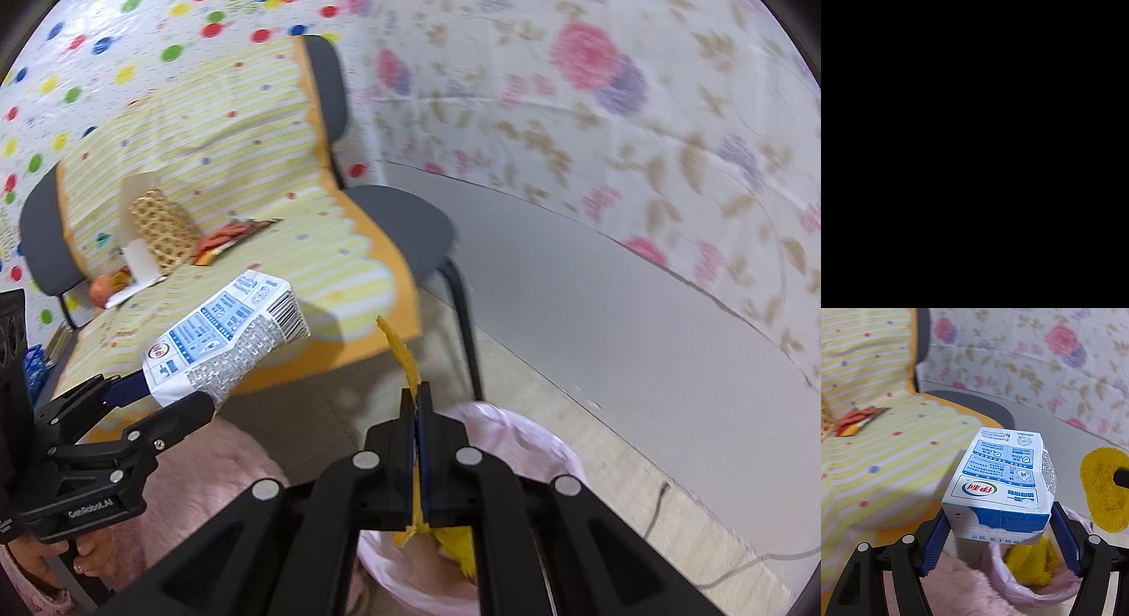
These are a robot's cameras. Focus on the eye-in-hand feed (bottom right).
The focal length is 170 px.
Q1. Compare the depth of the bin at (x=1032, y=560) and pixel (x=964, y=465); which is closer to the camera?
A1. Pixel (x=964, y=465)

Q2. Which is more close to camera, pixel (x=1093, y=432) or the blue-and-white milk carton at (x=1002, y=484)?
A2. The blue-and-white milk carton at (x=1002, y=484)

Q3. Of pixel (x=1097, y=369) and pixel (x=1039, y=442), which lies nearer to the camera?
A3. Pixel (x=1039, y=442)

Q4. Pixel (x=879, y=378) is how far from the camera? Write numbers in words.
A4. Three hundred eighty-eight millimetres

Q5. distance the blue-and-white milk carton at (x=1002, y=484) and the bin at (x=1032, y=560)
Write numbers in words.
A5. Four hundred thirty-nine millimetres

